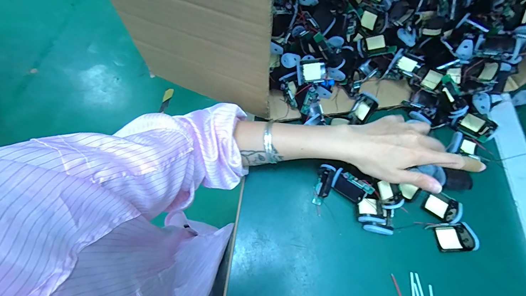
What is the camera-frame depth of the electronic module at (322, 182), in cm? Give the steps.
Edge pixels: (328, 164), (317, 205)
Actual size parallel to the image plane: about 6.1 cm
Apparent size = sqrt((328 - 317)^2 + (205 - 164)^2) = 42 px
Focal length: about 250 px
Depth = focal length * actual size / apparent size = 250 * 6.1 / 42 = 36.3 cm
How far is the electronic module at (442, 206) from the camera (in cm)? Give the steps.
Edge pixels: (426, 198), (461, 218)
Actual size parallel to the image plane: about 5.8 cm
Apparent size = sqrt((461 - 426)^2 + (218 - 198)^2) = 40 px
Depth = focal length * actual size / apparent size = 250 * 5.8 / 40 = 36.2 cm
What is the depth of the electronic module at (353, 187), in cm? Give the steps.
Edge pixels: (336, 172), (371, 195)
Actual size parallel to the image plane: about 6.0 cm
Apparent size = sqrt((371 - 336)^2 + (195 - 172)^2) = 42 px
Depth = focal length * actual size / apparent size = 250 * 6.0 / 42 = 35.7 cm
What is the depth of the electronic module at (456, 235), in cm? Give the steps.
Edge pixels: (435, 239), (477, 236)
Actual size parallel to the image plane: about 5.6 cm
Apparent size = sqrt((477 - 435)^2 + (239 - 236)^2) = 42 px
Depth = focal length * actual size / apparent size = 250 * 5.6 / 42 = 33.3 cm
